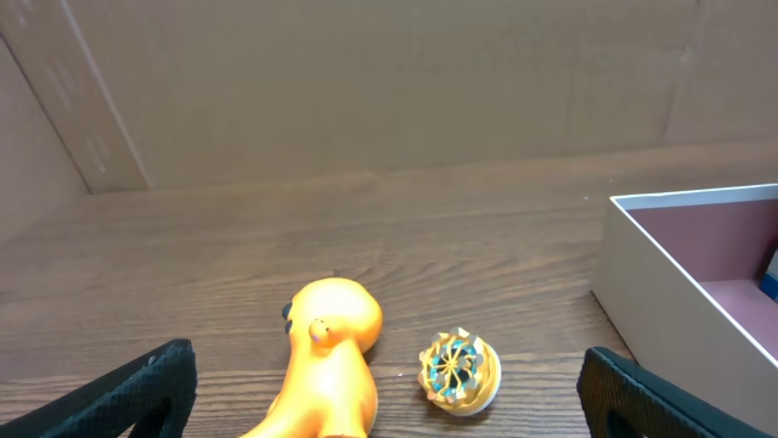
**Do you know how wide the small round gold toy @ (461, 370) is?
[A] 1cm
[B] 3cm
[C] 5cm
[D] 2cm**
[C] 5cm

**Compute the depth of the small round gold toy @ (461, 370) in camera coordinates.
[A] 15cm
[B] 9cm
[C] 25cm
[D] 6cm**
[C] 25cm

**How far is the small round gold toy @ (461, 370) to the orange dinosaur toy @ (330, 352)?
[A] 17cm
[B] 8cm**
[B] 8cm

